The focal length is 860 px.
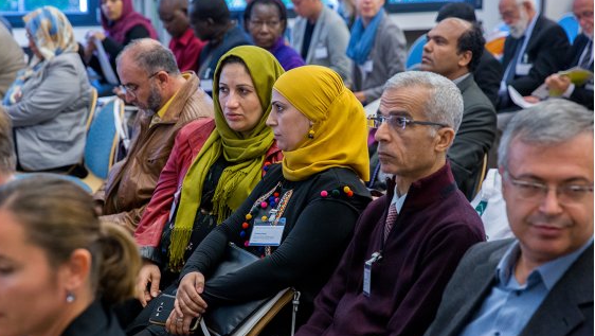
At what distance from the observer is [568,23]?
26.1ft

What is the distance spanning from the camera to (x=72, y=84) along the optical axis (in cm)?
506

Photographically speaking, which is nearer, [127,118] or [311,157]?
[311,157]

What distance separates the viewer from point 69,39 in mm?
5193

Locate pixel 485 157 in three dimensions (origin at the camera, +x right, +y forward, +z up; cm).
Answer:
(78, 359, 4)

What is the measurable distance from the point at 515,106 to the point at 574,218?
443 cm

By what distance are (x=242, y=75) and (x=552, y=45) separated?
3.74 m

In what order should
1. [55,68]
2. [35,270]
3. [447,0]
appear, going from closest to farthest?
[35,270] < [55,68] < [447,0]

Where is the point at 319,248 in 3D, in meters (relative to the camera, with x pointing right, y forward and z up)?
(0.06, 2.50, -0.23)

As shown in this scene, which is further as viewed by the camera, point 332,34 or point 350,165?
point 332,34

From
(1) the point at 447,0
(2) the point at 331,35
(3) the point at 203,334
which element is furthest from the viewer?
(1) the point at 447,0

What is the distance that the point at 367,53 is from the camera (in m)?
6.66

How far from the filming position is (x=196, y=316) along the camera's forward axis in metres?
2.57

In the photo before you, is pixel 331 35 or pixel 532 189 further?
pixel 331 35

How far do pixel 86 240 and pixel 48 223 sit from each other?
0.25 feet

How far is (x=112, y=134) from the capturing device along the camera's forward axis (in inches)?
185

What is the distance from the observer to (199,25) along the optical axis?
19.1 ft

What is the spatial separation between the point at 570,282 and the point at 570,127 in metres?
0.29

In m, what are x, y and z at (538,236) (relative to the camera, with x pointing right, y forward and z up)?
(0.46, 1.64, -0.13)

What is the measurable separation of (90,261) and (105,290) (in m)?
0.09

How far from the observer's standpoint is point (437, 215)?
215 centimetres

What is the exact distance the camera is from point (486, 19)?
955cm

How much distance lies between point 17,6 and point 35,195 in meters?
7.75
